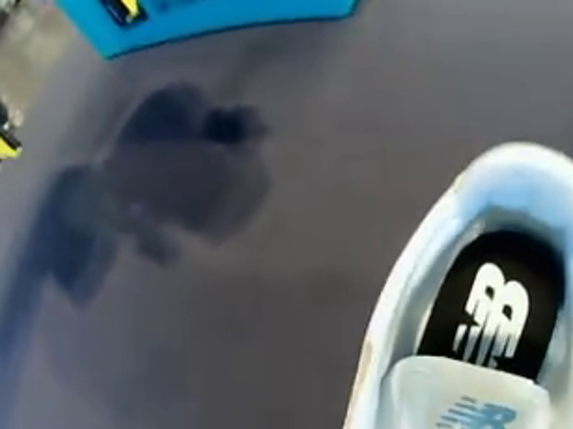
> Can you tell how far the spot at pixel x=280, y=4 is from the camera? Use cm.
Around 34.8 cm
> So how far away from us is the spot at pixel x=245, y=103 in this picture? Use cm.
Around 33.1 cm
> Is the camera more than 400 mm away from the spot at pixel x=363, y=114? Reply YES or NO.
NO
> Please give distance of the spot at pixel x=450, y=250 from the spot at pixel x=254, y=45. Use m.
Around 0.304 m
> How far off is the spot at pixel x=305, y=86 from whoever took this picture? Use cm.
Around 31.3 cm
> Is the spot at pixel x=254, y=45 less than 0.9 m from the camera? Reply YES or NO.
YES
